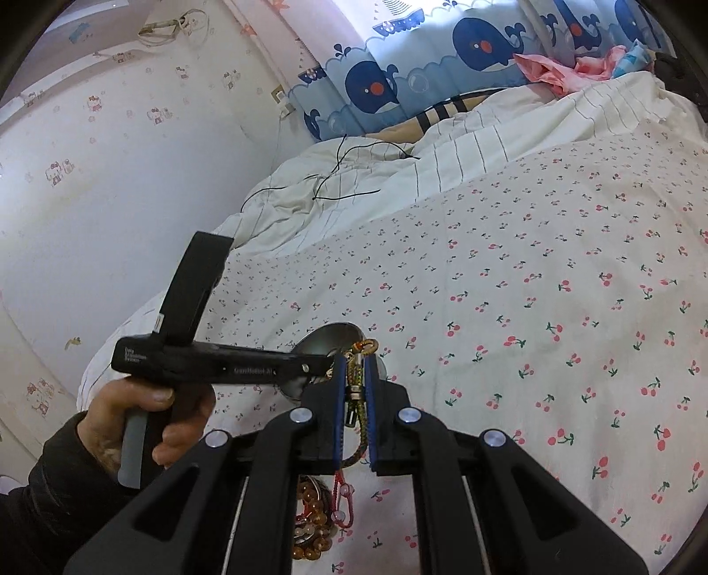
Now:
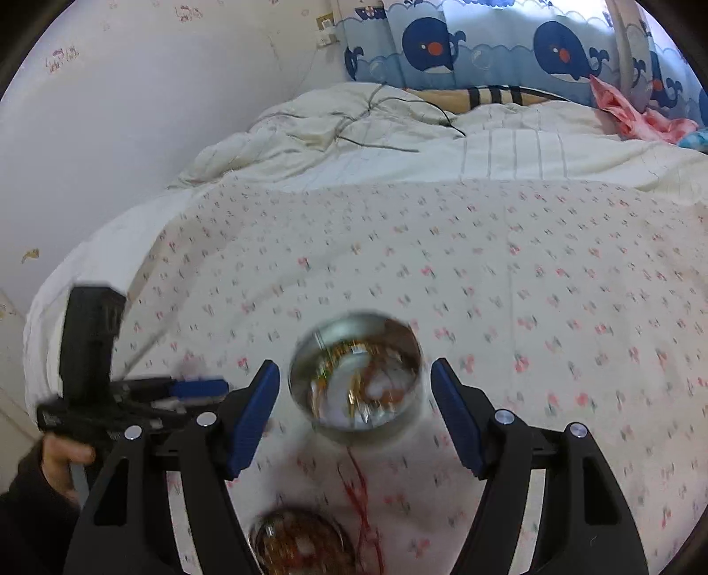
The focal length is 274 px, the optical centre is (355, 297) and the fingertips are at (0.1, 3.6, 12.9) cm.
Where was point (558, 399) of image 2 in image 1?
[486, 347]
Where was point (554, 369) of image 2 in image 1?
[483, 324]
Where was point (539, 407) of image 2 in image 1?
[467, 359]
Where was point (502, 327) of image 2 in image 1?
[439, 307]
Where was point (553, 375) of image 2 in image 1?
[482, 329]
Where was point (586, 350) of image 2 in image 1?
[515, 300]
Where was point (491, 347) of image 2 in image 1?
[430, 325]
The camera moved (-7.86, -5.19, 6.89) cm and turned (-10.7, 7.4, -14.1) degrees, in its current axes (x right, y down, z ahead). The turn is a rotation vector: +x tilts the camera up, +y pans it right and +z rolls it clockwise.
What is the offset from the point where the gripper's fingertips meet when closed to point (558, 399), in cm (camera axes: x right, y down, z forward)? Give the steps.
Same point in image 1: (486, 347)
Lens distortion: too large to triangulate
Depth by eye ≈ 15.1 cm
Right of the camera ≈ 15.1 cm
Down from the camera ≈ 7.6 cm
Offset = (right, down, depth) − fingertips = (15.1, 7.6, 15.1) − (0.1, 3.6, 12.9) = (15.0, 4.0, 2.2) cm
Between the fingers? no
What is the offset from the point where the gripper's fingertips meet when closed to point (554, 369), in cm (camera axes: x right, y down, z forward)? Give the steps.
Same point in image 1: (483, 324)
Lens distortion: too large to triangulate
Depth by eye ≈ 16.9 cm
Right of the camera ≈ 15.9 cm
Down from the camera ≈ 5.7 cm
Offset = (right, down, depth) − fingertips = (15.9, 5.7, 16.9) − (0.1, 3.6, 12.9) = (15.8, 2.1, 4.0) cm
Between the fingers? no
